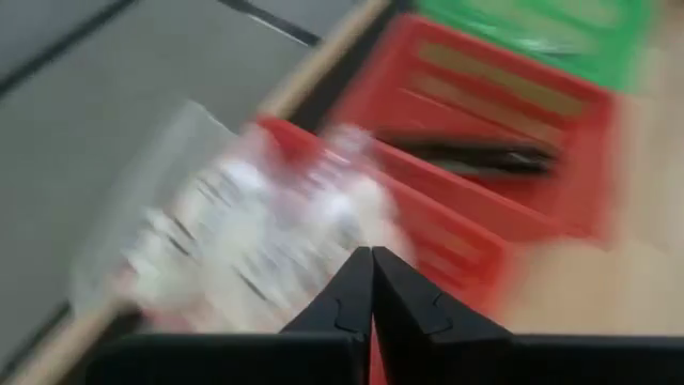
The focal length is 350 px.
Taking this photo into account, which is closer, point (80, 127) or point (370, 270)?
point (370, 270)

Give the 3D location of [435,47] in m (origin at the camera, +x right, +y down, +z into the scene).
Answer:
(0.064, -0.103, 0.240)

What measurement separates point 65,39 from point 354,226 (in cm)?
167.2

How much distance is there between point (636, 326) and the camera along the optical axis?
0.208 m

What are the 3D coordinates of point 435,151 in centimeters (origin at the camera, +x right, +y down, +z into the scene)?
(6.3, -3.1, 23.8)

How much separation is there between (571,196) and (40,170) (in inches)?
54.57

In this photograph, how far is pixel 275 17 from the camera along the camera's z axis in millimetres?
1389

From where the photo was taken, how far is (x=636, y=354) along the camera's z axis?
0.114 feet

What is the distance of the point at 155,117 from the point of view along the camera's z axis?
3.786 ft

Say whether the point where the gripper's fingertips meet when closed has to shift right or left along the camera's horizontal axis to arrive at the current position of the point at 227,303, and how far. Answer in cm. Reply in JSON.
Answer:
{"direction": "left", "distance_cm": 6.1}

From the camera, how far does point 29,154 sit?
1088 mm

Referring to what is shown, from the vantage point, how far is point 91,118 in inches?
45.26

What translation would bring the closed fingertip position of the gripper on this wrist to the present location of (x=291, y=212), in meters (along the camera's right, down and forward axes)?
(-0.035, -0.011, 0.052)

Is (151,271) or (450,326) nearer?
(450,326)

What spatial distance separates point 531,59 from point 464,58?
0.042m

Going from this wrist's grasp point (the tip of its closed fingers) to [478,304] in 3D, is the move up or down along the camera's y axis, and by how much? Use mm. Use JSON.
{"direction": "down", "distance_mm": 34}

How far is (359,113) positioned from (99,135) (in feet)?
4.046

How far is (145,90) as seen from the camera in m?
1.202

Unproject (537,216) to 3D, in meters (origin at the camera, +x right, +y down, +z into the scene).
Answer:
(0.099, 0.011, 0.176)

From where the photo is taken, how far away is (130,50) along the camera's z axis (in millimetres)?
1280

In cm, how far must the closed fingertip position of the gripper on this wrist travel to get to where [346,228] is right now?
5.2

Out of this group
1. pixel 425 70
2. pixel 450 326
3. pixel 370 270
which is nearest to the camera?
pixel 450 326

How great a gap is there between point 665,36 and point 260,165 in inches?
16.00

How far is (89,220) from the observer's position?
0.999 metres

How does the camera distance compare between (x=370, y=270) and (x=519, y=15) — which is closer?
(x=370, y=270)

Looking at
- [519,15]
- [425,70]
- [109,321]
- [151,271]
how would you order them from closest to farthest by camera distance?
[151,271], [109,321], [425,70], [519,15]

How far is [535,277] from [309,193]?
0.514ft
